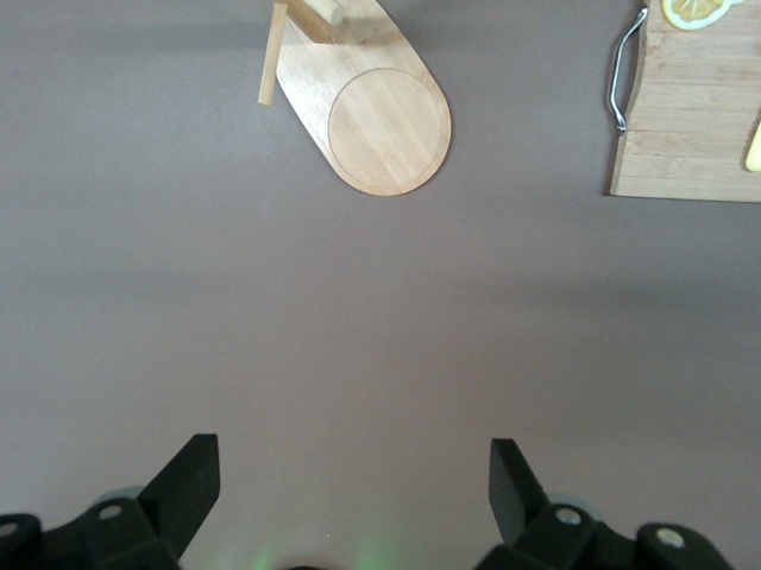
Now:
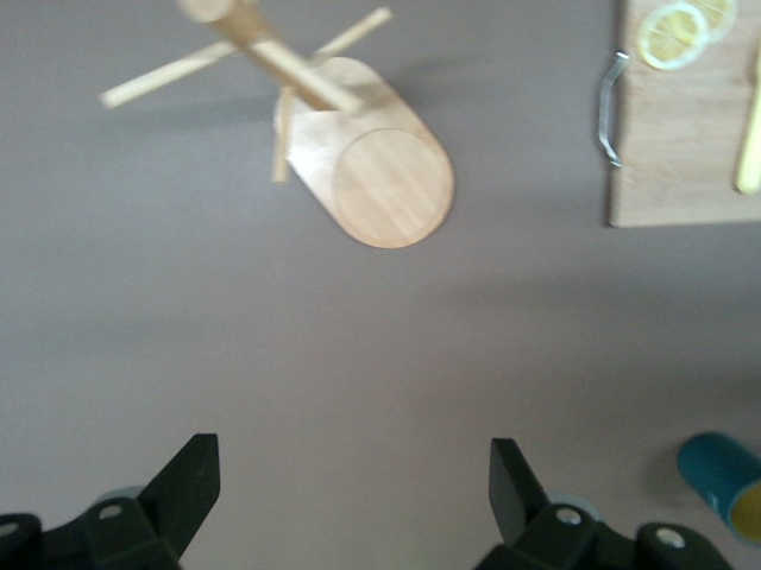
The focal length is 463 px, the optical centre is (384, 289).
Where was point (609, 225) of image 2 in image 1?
[608, 193]
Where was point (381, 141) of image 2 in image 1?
[380, 81]
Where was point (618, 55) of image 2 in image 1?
[642, 11]
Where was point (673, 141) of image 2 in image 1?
[685, 109]
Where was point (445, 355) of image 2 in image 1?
[426, 311]
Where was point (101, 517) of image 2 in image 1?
on the gripper
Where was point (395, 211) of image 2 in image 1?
[389, 157]
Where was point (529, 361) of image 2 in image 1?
[511, 326]
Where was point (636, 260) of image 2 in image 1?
[632, 233]
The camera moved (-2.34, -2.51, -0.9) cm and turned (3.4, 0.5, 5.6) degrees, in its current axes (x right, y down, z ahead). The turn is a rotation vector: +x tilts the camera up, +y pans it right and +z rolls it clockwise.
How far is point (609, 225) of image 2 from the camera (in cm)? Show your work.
In image 1: (608, 193)
Lens distortion: small
Corrected for the turn = (608, 193) rotated by (-3.4, -0.5, -5.6) degrees = (592, 201)
Parallax in y = 201 − 225 = -24 px
Pixels from centre = 201 − 289 = -88 px
Depth = (focal length × move down − pixels from centre × move ahead) / parallax = (463 × (-2.51) − (-88) × (-0.9)) / (-24) = (-1162.13 − 79.2) / (-24) = -1241.33 / (-24) = 51.7 cm
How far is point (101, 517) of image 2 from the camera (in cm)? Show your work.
In image 1: it moves with the camera, so can't triangulate
Depth by eye ≈ 10.3 cm
